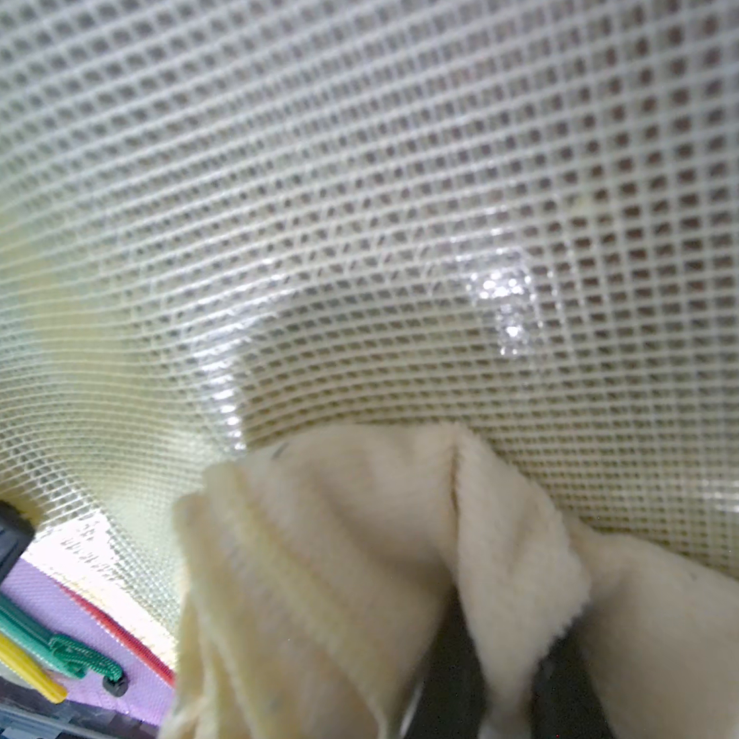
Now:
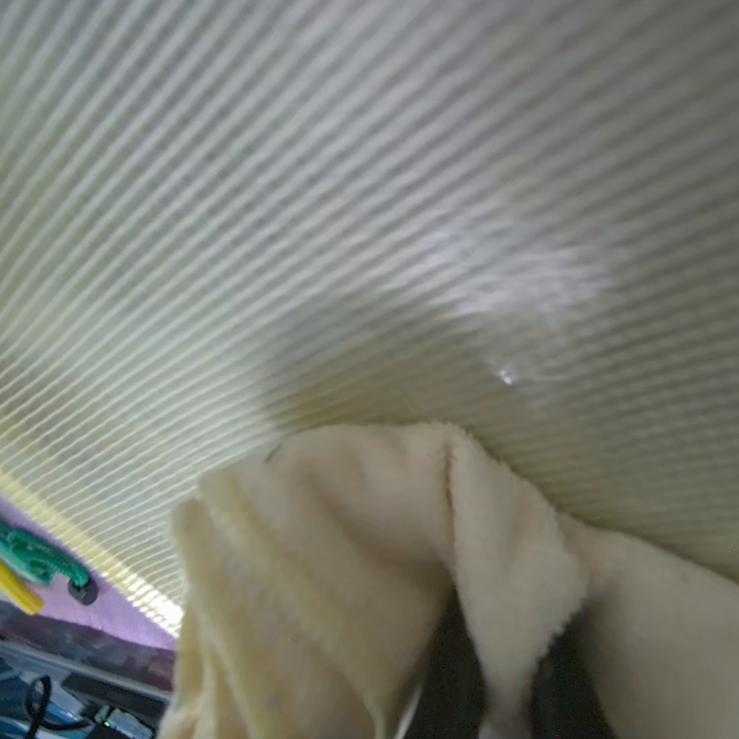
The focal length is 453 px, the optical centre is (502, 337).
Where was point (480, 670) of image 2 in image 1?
on the gripper
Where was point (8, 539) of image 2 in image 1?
[49, 643]
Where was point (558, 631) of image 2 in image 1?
on the gripper
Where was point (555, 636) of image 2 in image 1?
on the gripper
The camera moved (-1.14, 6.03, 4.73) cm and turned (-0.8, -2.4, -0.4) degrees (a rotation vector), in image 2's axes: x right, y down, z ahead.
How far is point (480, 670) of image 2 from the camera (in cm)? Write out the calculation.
In image 1: it moves with the camera, so can't triangulate
Depth by eye: about 6.6 cm
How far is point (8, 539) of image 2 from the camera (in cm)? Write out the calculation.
In image 1: (49, 643)
Lens distortion: small, but non-square pixels can throw off triangulation
Depth by eye: about 20.4 cm
